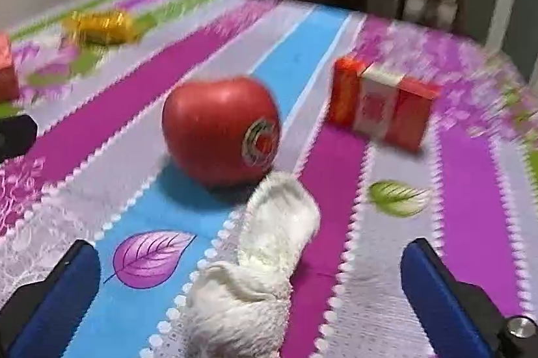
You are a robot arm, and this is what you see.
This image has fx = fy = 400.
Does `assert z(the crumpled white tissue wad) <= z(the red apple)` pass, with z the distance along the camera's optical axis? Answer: yes
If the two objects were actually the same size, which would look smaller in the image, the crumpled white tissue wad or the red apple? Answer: the red apple
